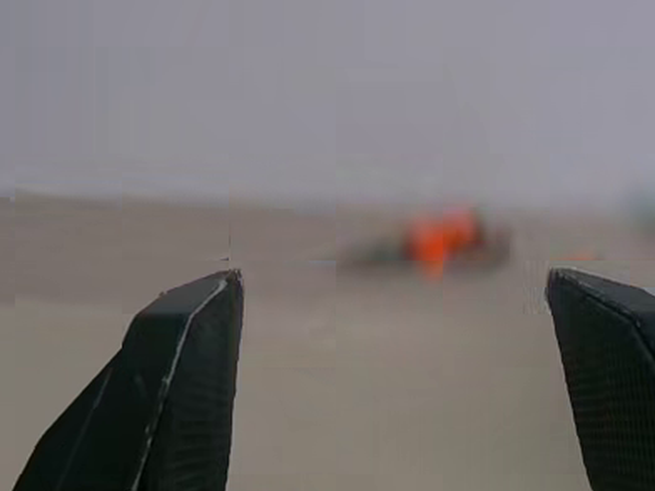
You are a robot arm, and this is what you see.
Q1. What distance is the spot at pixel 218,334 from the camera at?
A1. 8.7 centimeters.

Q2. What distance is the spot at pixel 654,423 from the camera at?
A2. 6.9 centimeters.

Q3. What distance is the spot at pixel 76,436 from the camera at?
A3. 6.5 centimeters.

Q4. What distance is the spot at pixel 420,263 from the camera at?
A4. 56.8 centimeters.

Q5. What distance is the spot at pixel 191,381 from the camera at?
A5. 7.4 centimeters.

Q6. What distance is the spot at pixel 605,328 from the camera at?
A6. 8.2 centimeters.

